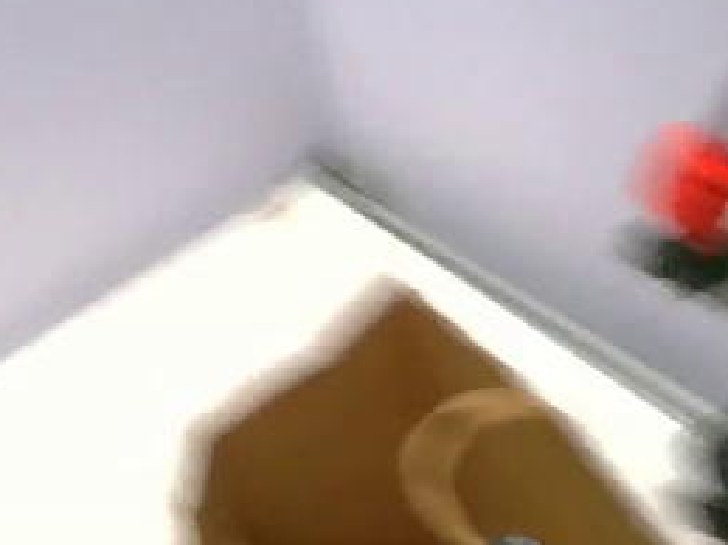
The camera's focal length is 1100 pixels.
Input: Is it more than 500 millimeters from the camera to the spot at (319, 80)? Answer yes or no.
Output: Yes
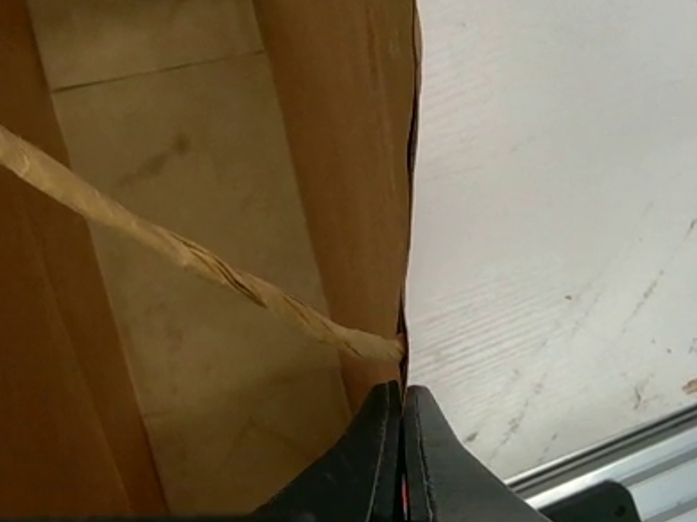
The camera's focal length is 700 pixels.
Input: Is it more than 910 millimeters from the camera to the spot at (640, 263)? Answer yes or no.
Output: No
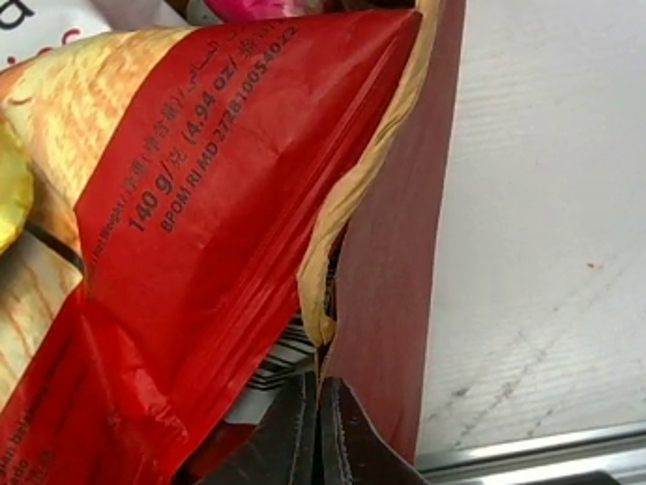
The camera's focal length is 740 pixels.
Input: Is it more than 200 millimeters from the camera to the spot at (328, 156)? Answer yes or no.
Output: No
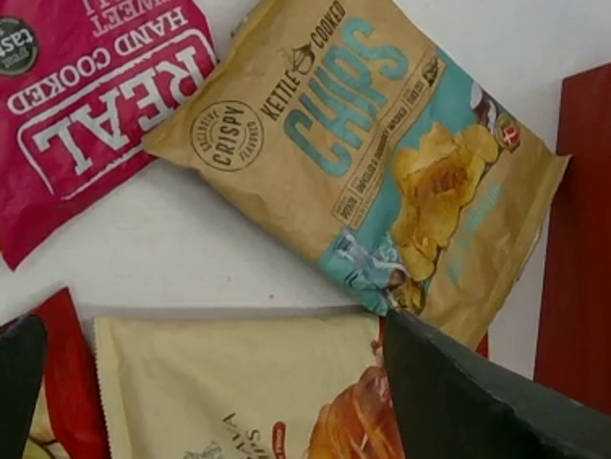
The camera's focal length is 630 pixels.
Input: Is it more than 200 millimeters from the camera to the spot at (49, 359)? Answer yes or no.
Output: Yes
